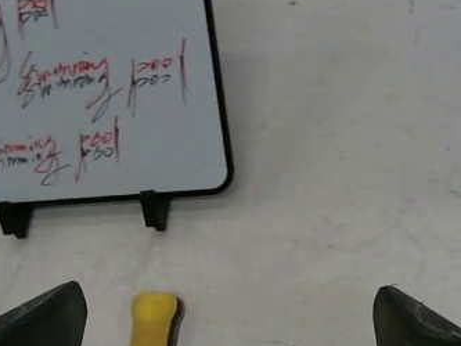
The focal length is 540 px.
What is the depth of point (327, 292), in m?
0.410
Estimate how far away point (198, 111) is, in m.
0.427
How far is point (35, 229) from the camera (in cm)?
51.5
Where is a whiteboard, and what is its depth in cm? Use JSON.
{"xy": [61, 61], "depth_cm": 44.4}
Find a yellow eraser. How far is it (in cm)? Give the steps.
Position in the image: (157, 312)
Edges: (131, 336), (175, 341)
Size in the image = √((175 - 131)² + (341 - 336)²) = 44 px
Real size ≈ 3.5 cm
Distance = focal length × real size / size in the image = 540 × 3.5 / 44 = 43.0 cm
